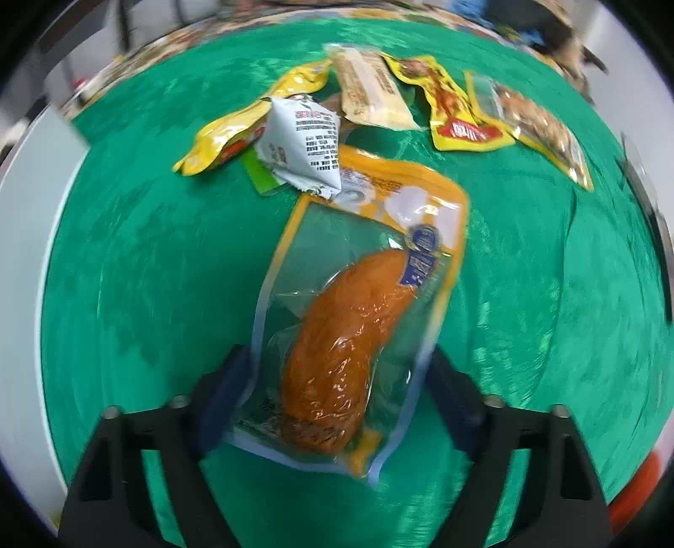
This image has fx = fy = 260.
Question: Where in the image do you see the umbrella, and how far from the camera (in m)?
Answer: This photo doesn't show any umbrella.

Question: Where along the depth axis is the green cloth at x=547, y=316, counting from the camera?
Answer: That's 0.116 metres.

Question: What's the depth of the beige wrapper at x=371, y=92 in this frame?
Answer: Estimated at 0.110 metres.

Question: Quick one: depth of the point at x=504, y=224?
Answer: It's roughly 0.133 metres from the lens.

